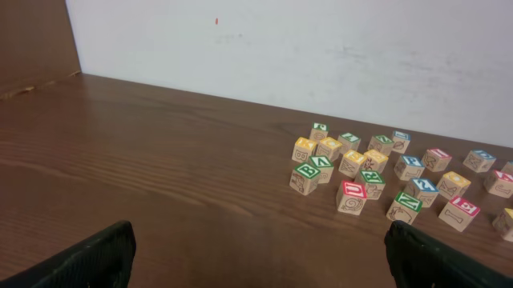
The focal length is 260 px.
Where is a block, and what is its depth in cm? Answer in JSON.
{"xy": [460, 211], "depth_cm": 33.2}
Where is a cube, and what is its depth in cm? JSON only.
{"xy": [351, 194], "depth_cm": 33.1}
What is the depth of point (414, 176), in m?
0.417
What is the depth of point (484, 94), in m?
0.539
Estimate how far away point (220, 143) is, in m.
0.455
